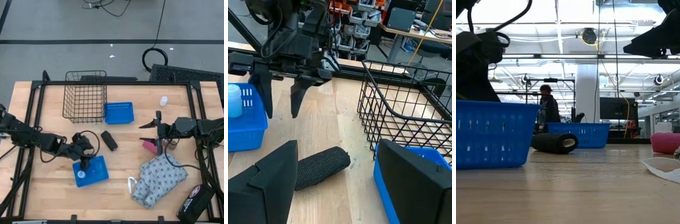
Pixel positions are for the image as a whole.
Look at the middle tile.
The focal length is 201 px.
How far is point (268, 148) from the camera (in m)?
0.356
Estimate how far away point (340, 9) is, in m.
1.970
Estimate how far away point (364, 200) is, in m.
0.303
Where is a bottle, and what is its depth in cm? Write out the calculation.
Pixel: (231, 101)
Edges: (230, 83), (234, 117)
Size in pixels = sqrt((234 - 230)**2 + (117 - 83)**2) = 34 px
Actual size ~ 6.8 cm
Distance = focal length * actual size / size in pixels = 201 * 6.8 / 34 = 40.2 cm
